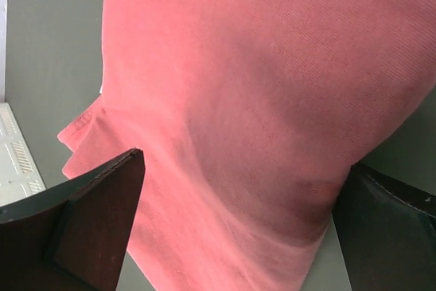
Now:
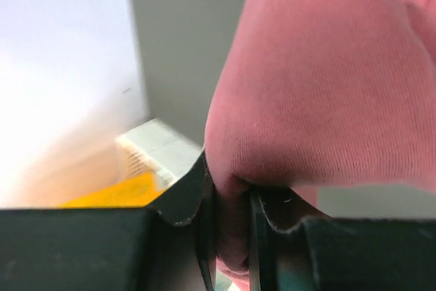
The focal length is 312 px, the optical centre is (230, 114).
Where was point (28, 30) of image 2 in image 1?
out of view
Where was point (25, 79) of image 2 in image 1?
out of view
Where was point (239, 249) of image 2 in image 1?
moved
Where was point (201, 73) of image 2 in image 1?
[44, 83]
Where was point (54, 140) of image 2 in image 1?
out of view
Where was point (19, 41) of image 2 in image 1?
out of view
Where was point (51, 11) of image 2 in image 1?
out of view
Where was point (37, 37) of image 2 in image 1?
out of view
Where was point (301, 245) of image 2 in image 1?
on the gripper
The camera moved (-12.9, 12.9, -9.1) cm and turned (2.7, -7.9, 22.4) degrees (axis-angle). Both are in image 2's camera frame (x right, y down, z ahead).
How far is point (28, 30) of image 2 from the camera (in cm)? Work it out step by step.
In image 1: out of view, so can't triangulate
Depth ~ 46.0 cm
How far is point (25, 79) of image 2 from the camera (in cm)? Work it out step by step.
In image 1: out of view, so can't triangulate
Depth ~ 47.7 cm
